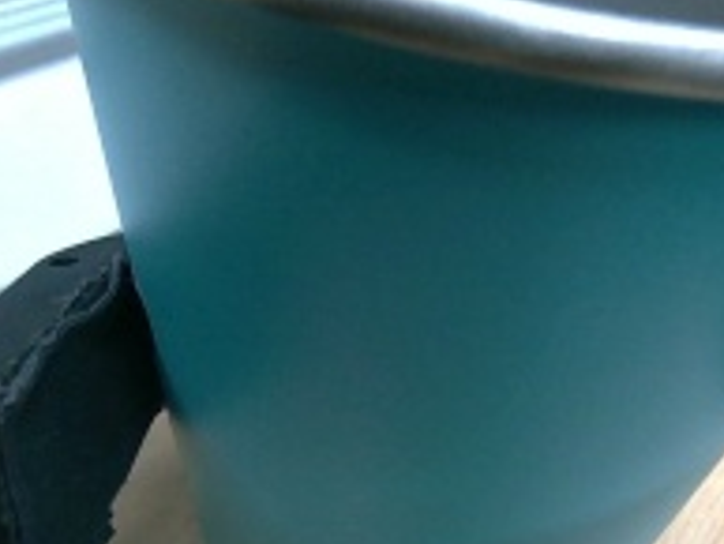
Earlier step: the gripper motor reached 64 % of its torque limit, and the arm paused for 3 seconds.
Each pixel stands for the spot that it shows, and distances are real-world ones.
Between the point at [264, 350] and the point at [110, 320], how far is it?
3.0 centimeters
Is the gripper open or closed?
Can't tell; only one finger shows
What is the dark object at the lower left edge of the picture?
It looks like a black gripper finger with a rough, worn edge.
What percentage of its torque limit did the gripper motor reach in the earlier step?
The gripper motor reached 64 % of its torque limit.
Measure the point at [658, 452] to the cup @ [512, 347], straight line.
Somewhere around 2.1 centimeters.
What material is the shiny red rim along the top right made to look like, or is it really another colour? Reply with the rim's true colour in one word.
Silver
